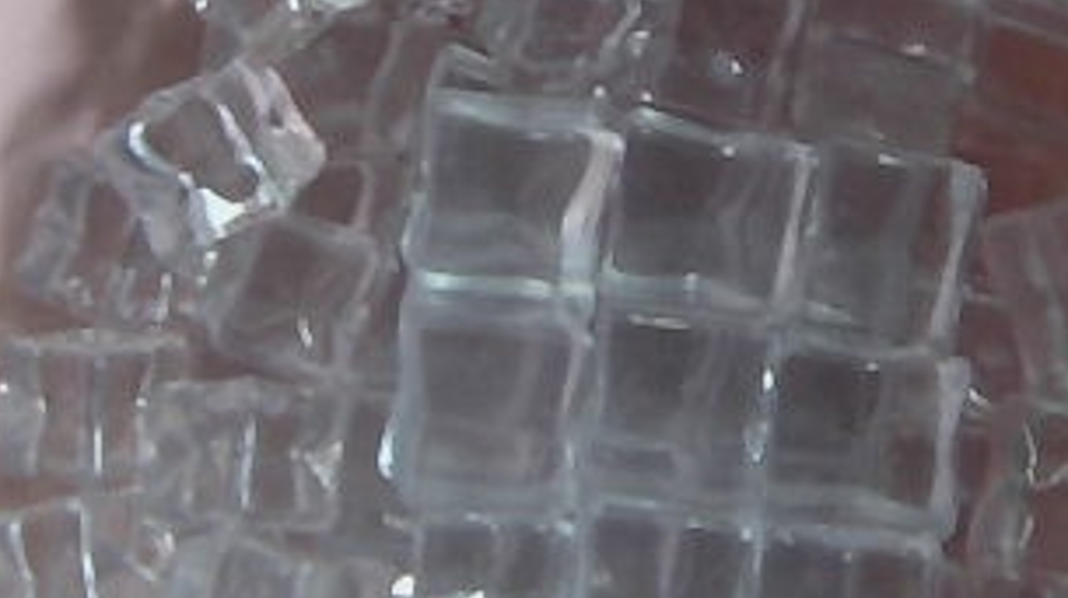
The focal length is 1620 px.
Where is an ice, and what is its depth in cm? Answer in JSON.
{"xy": [68, 393], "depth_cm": 20.5}
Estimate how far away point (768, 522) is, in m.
0.206
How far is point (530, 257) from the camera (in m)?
0.203
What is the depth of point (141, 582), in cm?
20.0
